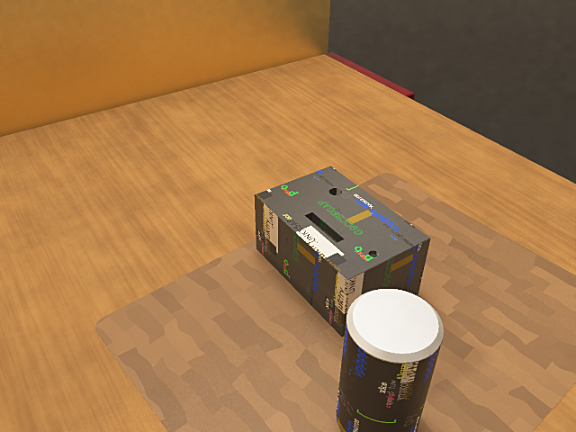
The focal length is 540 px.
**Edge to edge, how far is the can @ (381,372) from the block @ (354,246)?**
55 millimeters

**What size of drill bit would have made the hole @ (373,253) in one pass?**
9 millimeters

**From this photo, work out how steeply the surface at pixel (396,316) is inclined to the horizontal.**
0 deg

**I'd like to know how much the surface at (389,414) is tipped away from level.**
90 deg

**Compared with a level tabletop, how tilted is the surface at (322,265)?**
90 deg

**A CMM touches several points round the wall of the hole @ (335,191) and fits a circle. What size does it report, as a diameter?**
14 millimeters

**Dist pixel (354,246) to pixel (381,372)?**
164 millimeters

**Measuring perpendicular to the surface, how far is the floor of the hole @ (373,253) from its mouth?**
4 millimeters

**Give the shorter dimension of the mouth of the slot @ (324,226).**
10 millimeters

